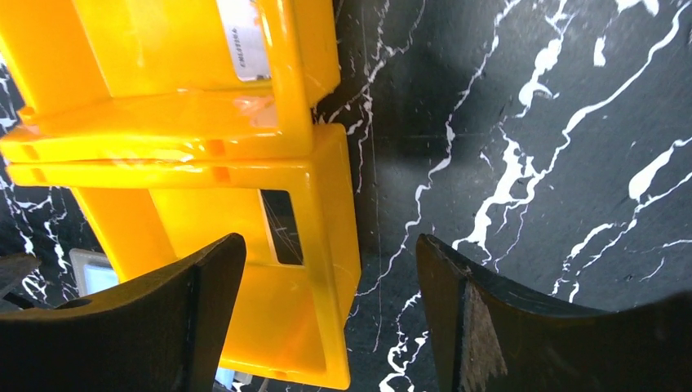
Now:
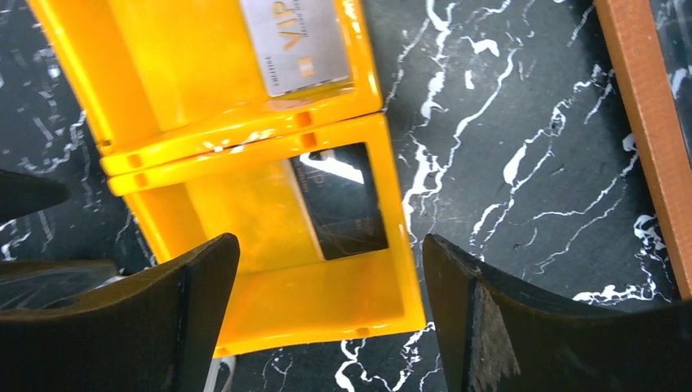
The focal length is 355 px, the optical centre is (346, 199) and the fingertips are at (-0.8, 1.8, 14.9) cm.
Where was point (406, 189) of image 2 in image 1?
[484, 198]
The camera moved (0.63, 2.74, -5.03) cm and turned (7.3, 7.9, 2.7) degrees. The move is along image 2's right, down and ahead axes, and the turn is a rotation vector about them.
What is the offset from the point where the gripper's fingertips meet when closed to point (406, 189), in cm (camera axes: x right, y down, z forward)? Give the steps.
In image 1: (484, 198)
Lens distortion: small
Without the rotation = (484, 198) rotated by (-7.3, -7.9, -2.7) degrees = (432, 237)
Parallax in y = 237 - 189 = 48 px
Pixels from centre = 237 - 199 = 38 px
Depth = (focal length * move down - pixels from centre * move ahead) / parallax = (355 * 2.74 - 38 * (-5.03)) / 48 = (972.7 - (-191.14)) / 48 = 1163.84 / 48 = 24.2 cm
Right of the camera = (x - centre x) * depth / focal length = (406 - 346) * 24.2 / 355 = 4.1 cm
Down from the camera = (y - centre y) * depth / focal length = (189 - 199) * 24.2 / 355 = -0.7 cm
Offset = (right, down, depth) - fingertips = (4.1, -0.7, 24.2) - (-0.8, 1.8, 14.9) = (4.9, -2.5, 9.3) cm
Between the fingers? no
